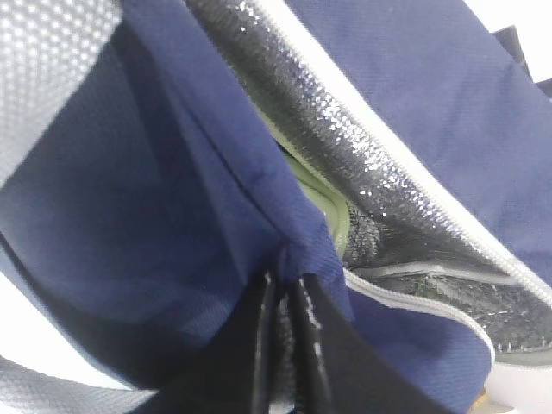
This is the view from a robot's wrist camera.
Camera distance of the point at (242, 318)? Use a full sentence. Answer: In camera coordinates, the point at (242, 318) has a depth of 99 millimetres.
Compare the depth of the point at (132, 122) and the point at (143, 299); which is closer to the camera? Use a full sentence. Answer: Of the point at (143, 299) and the point at (132, 122), the one nearer the lens is the point at (132, 122).
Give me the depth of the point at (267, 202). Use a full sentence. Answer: The camera is separated from the point at (267, 202) by 115 millimetres.
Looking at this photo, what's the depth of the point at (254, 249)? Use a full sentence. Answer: From where the picture was taken, the point at (254, 249) is about 122 millimetres away.
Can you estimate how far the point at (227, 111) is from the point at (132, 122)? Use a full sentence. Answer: From the point at (132, 122) to the point at (227, 111) it is 28 millimetres.
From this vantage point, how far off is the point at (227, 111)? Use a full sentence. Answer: The estimated depth of the point at (227, 111) from the camera is 107 millimetres.
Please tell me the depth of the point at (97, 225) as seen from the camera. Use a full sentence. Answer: The camera is separated from the point at (97, 225) by 128 millimetres.
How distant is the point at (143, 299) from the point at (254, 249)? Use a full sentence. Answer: The estimated distance from the point at (143, 299) to the point at (254, 249) is 46 millimetres.
